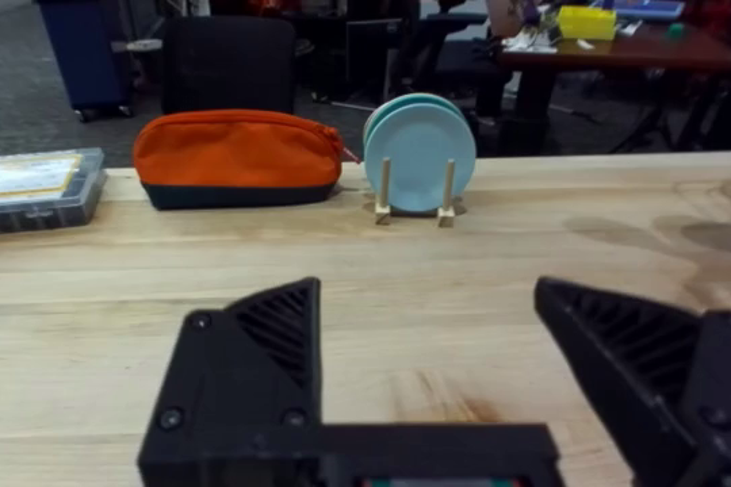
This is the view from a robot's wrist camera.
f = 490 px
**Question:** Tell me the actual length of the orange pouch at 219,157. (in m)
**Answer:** 0.234 metres

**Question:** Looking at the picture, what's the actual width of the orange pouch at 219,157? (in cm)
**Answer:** 10.7 centimetres

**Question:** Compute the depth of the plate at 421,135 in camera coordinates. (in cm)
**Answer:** 50.7 centimetres

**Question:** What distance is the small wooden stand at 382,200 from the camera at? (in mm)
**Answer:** 533 millimetres

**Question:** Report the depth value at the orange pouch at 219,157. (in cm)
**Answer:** 55.4 centimetres

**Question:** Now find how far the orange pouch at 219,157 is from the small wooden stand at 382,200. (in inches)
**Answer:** 7.4 inches

